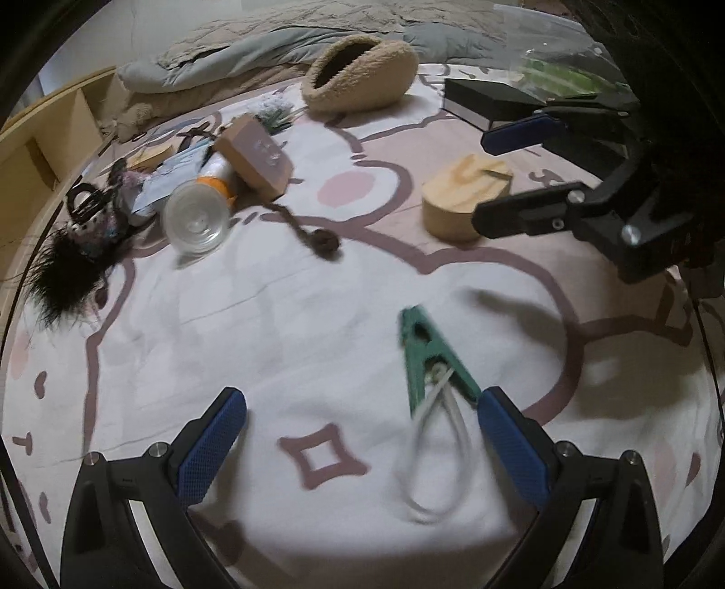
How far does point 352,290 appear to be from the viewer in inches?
5.08

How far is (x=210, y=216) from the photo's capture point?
0.152m

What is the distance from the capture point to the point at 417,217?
15.1cm

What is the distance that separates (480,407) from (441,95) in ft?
1.188

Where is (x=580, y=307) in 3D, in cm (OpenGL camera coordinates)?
(11.9, 0.3, -11.9)

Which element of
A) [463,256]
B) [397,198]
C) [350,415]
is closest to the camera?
[350,415]

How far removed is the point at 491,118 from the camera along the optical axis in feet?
0.660

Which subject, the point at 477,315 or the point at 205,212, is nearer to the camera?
the point at 477,315

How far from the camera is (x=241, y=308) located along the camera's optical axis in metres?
0.129

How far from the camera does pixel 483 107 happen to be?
0.200 m

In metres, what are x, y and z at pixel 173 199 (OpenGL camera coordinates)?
(-0.116, 0.070, -0.135)

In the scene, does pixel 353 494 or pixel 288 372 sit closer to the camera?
pixel 353 494

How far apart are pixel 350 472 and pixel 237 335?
0.078m

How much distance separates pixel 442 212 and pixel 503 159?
11.0cm

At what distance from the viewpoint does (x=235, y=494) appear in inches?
3.34

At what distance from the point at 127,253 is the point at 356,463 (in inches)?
8.90

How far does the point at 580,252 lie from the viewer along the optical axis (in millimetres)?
136
